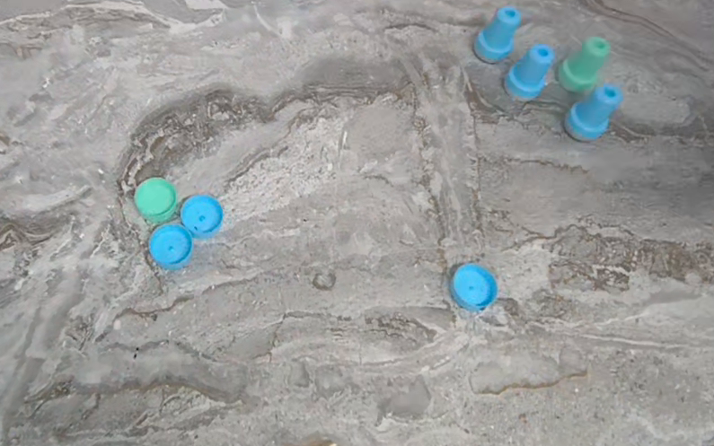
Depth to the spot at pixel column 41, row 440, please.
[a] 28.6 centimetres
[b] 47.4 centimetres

a

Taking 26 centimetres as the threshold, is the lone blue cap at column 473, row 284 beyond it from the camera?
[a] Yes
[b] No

a

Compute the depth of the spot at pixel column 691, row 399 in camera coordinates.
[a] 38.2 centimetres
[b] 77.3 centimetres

a

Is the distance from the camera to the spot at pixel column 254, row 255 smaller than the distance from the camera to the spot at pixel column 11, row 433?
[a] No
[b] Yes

a

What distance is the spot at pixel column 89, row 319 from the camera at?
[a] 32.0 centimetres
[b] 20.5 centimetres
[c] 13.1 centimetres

a

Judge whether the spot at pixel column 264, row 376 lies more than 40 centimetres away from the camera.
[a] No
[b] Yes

a

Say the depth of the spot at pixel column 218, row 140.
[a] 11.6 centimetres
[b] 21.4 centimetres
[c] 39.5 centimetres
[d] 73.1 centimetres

c

